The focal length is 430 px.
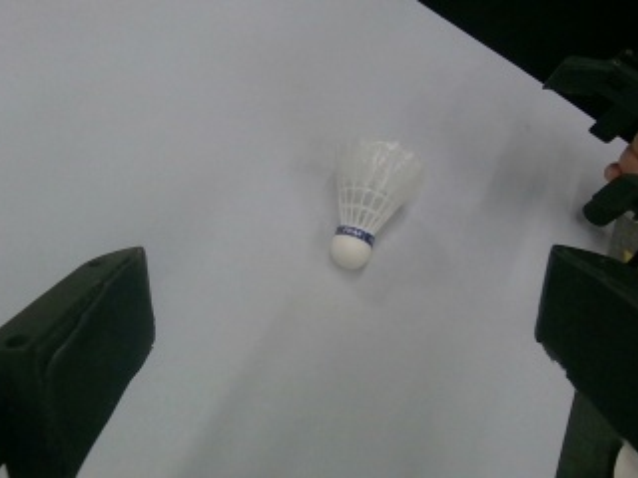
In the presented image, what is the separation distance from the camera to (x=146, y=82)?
30.3cm

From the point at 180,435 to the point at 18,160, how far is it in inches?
7.21

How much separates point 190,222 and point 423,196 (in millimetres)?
178

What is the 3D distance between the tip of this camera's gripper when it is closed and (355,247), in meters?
0.155

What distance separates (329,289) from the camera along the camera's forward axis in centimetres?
27.3

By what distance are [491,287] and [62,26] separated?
1.193 feet

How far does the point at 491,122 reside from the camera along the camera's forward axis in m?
0.411

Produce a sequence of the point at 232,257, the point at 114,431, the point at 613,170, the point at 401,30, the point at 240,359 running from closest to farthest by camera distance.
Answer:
the point at 114,431
the point at 240,359
the point at 232,257
the point at 613,170
the point at 401,30

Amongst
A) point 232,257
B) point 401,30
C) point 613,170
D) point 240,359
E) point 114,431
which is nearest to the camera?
point 114,431

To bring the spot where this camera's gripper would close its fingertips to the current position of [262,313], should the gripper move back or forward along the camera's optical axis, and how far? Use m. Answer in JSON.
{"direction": "forward", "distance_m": 0.138}

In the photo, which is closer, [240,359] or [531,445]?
[240,359]

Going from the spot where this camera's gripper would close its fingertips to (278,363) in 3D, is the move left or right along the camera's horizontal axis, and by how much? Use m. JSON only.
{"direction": "left", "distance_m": 0.029}

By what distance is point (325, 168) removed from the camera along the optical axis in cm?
32.0

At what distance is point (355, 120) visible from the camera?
0.354m

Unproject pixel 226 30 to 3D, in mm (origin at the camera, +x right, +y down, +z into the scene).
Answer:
(-78, -174, 355)

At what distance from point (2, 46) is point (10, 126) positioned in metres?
0.070

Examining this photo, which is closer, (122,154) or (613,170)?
(122,154)

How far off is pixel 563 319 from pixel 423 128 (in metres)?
0.317

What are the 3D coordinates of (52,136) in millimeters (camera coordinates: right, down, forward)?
(-165, -64, 259)

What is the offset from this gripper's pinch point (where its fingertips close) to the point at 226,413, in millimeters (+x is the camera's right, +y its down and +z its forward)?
(-53, 83, 106)

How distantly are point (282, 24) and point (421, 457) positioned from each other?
13.97 inches

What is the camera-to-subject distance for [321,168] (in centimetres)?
31.8

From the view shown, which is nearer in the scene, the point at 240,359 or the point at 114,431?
the point at 114,431

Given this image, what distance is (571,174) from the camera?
16.24 inches

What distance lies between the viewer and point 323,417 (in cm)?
23.4

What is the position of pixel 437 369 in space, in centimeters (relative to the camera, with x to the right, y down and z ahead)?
(7.3, 8.1, 27.2)

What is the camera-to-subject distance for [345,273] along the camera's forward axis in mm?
282
